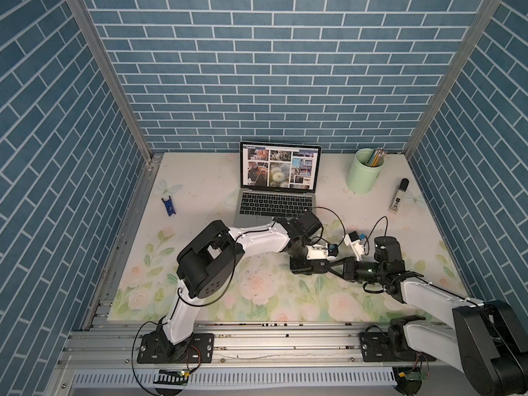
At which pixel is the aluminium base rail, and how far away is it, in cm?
(254, 344), 76.8 cm
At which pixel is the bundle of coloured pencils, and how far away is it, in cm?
(376, 158), 100.5 cm
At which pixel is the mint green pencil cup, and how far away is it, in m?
(362, 178), 1.055 m
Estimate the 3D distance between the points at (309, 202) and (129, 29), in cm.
84.5
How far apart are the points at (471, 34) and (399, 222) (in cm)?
65.9
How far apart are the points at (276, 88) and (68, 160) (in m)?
0.703
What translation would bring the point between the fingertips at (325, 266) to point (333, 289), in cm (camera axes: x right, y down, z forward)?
2.8, 7.6, 1.0
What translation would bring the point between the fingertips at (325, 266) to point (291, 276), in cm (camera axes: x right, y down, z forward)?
-10.5, 4.4, 3.3
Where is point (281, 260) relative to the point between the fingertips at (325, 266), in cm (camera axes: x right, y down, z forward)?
-13.4, 0.4, 7.1
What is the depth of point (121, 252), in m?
0.959
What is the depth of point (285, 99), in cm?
105.0
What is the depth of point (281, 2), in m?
0.796
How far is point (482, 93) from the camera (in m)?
0.844
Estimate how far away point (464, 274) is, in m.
0.926
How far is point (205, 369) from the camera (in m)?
0.724
